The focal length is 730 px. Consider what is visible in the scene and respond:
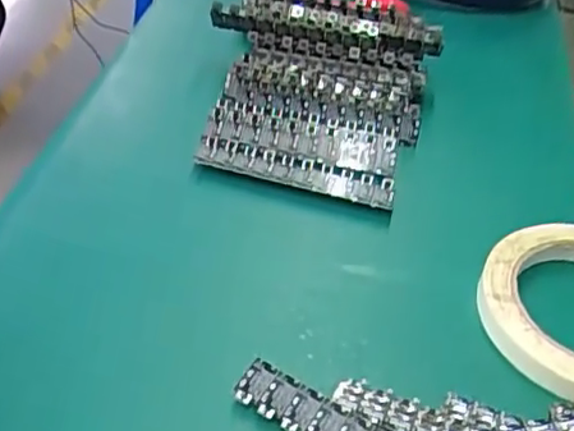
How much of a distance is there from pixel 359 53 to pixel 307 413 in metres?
0.259

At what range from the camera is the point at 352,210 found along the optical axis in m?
0.388

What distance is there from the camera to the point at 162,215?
405 mm

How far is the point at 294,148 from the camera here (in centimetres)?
40.8

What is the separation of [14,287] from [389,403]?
242 mm

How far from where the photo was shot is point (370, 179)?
39.8 centimetres

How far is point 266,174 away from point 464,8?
0.308m

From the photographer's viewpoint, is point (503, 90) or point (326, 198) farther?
point (503, 90)

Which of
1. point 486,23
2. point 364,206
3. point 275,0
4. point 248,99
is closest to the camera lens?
point 364,206

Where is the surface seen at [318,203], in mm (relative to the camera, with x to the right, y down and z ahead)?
(17, -6, 390)

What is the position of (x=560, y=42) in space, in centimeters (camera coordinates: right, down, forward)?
(20.2, -12.7, 55.2)

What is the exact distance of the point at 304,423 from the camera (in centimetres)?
27.7

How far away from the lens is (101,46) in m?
1.583

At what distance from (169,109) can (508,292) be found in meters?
0.224

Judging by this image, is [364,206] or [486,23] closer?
[364,206]

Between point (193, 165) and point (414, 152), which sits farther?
point (414, 152)

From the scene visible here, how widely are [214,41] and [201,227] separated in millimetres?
164

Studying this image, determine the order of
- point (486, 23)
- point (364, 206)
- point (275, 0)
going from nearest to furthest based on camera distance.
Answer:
point (364, 206), point (275, 0), point (486, 23)

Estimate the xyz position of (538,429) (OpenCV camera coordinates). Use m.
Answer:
(0.094, 0.080, 0.272)

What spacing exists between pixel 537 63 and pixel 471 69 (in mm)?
66

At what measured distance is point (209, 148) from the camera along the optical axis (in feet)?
1.327

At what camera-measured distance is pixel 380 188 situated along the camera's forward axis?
0.394m

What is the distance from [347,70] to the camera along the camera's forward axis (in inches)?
18.24
